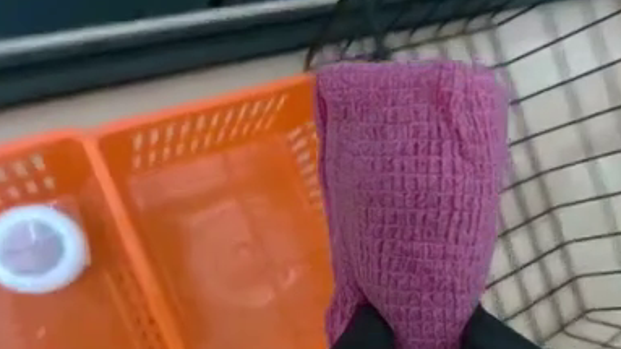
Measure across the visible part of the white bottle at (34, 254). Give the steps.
True size ≈ 3.5 cm
Edges: (34, 205), (34, 292)
Apparent size = 292 − 205 = 87 px
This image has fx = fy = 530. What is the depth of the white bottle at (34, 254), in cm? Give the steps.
Depth = focal length × true size / apparent size = 530 × 3.5 / 87 = 21.3 cm
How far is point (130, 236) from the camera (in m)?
0.212
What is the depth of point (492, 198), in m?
0.088
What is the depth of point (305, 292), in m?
0.300
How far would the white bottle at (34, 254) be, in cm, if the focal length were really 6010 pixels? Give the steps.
Depth = focal length × true size / apparent size = 6010 × 3.5 / 87 = 241.8 cm
